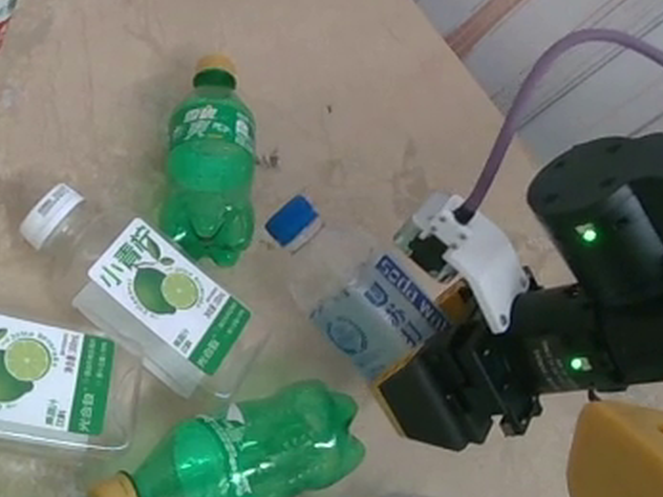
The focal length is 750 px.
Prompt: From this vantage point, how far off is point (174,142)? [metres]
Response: Close to 0.490 m.

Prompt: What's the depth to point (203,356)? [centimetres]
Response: About 43.2 cm.

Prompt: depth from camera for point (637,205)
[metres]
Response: That's 0.353 m.

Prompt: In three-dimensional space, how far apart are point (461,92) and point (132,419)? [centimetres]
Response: I'd say 50.9 cm.

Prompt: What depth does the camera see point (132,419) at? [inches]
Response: Depth: 15.6 in.

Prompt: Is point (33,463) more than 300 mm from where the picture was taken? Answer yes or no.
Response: Yes

